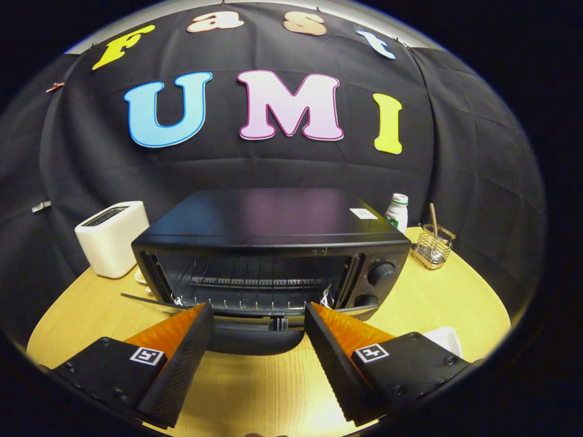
Tell me the distance from the viewpoint to the black toaster oven at x=271, y=252.
The camera is separated from the black toaster oven at x=271, y=252 by 0.190 m.
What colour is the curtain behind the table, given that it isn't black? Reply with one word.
Black
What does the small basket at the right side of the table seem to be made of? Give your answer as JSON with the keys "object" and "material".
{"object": "small basket", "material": "metal wire"}
Which object has the greater depth, the spot at x=402, y=243 or the spot at x=160, y=95?
Ranking the spot at x=402, y=243 and the spot at x=160, y=95 by depth, the farther comes out as the spot at x=160, y=95.
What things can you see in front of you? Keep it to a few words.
Oven, white appliance, bottle, wire basket, letters, curtain, table
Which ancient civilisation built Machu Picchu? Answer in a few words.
The Inca civilisation
